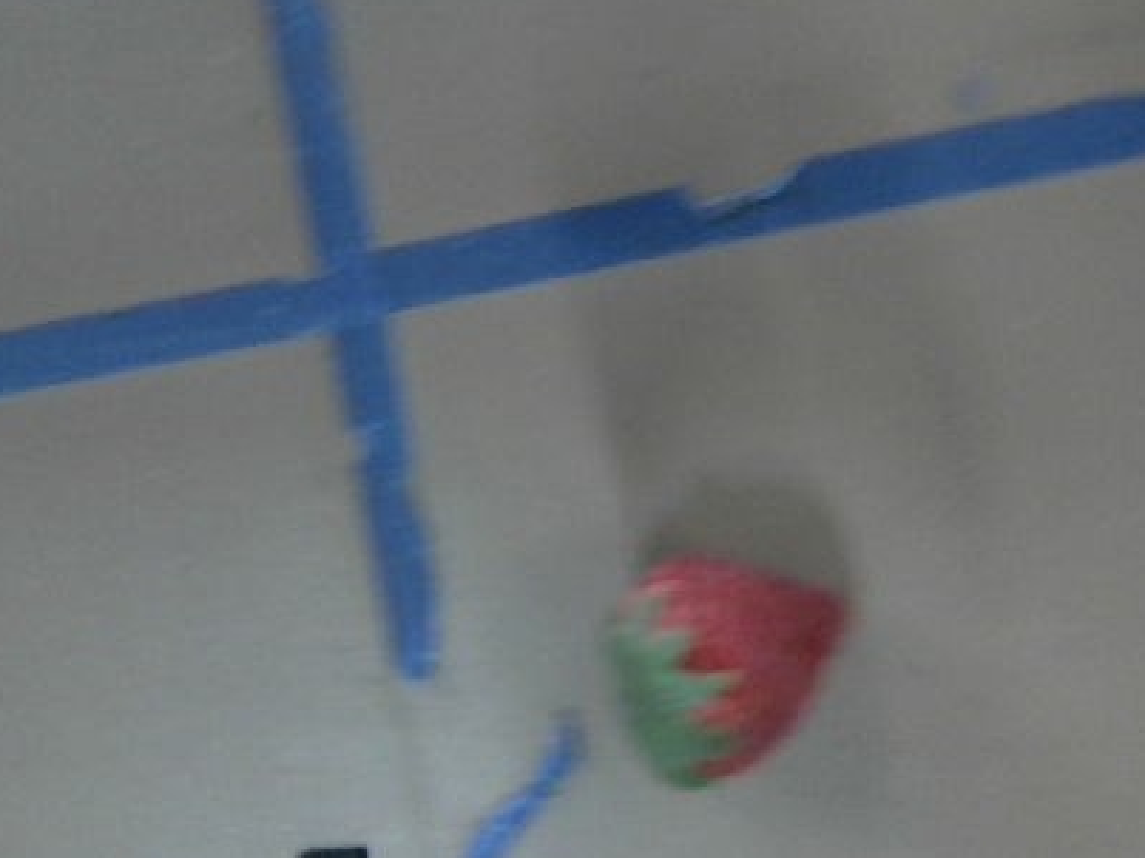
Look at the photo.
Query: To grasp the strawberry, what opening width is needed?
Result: Just about 2.8 centimeters.
